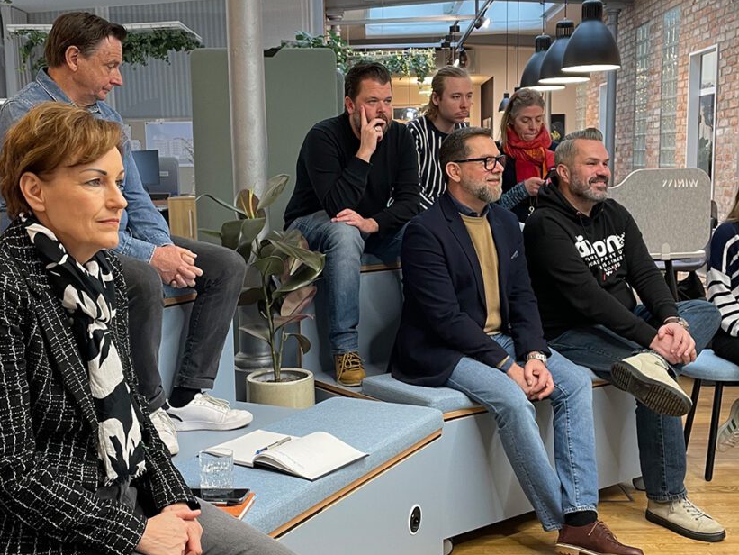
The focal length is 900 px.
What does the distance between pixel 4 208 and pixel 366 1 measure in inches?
360

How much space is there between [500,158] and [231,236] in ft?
3.27

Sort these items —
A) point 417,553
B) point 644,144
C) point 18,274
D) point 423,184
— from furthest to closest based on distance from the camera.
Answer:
1. point 644,144
2. point 423,184
3. point 417,553
4. point 18,274

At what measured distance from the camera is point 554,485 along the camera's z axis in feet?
9.32

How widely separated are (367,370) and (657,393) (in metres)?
1.13

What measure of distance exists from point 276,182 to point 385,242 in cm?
60

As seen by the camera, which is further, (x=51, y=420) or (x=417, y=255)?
(x=417, y=255)

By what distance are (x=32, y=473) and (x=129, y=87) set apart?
1215cm

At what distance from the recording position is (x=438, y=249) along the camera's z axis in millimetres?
3059

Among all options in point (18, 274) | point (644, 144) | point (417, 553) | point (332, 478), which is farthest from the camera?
point (644, 144)

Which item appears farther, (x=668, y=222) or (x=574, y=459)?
(x=668, y=222)

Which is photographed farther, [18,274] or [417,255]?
[417,255]

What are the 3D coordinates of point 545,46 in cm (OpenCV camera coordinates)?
(163, -214, 834)

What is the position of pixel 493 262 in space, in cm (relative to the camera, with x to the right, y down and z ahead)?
(44, -5, 321)

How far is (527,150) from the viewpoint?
4323mm

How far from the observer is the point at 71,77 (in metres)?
2.73

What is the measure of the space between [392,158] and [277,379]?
41.6 inches

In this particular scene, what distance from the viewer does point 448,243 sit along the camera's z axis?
3077 millimetres

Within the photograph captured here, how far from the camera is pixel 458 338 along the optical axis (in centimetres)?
300

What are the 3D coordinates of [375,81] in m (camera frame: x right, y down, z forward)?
(0.03, -0.77, 3.53)

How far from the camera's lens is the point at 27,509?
140cm

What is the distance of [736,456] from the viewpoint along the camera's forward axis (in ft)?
12.8

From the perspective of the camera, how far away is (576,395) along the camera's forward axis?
9.74ft
